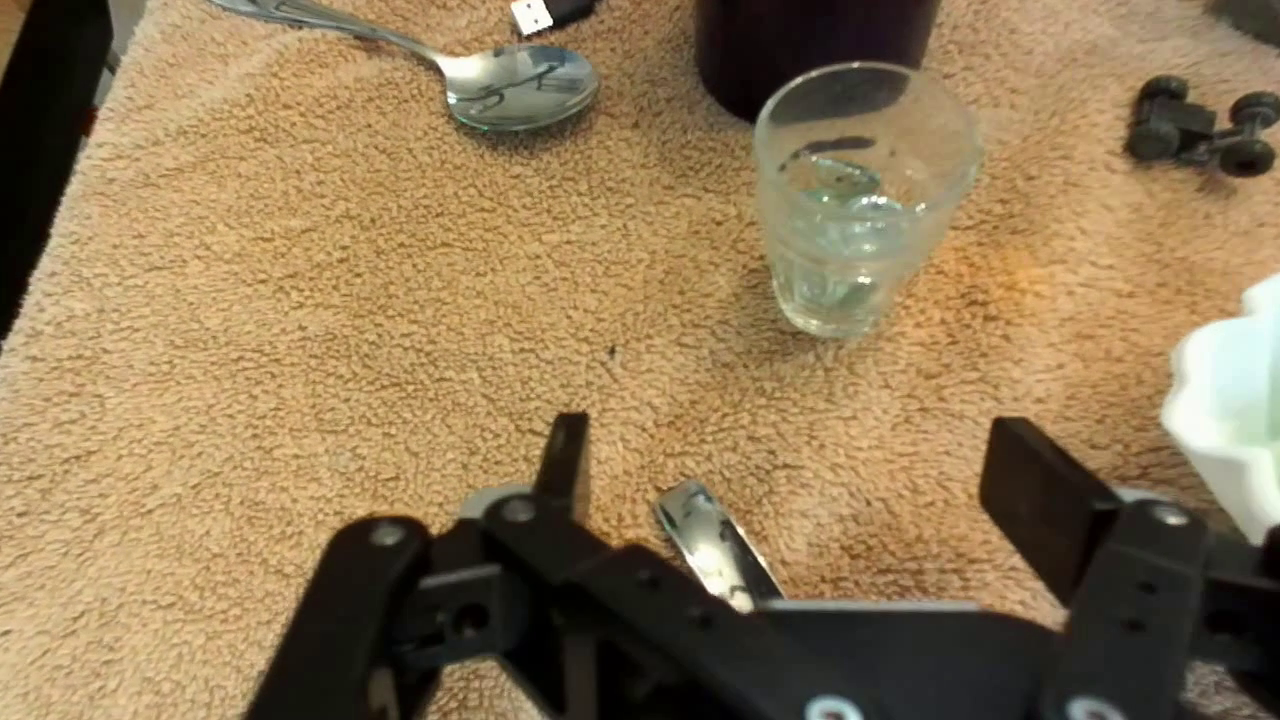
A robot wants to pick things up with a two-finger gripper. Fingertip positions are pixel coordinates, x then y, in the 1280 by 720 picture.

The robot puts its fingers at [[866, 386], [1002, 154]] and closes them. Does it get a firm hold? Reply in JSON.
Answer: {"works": false, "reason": "slips"}

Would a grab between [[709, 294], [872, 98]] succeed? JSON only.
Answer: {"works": true}

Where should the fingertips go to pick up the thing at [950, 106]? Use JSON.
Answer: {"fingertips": [[712, 187], [989, 245]]}

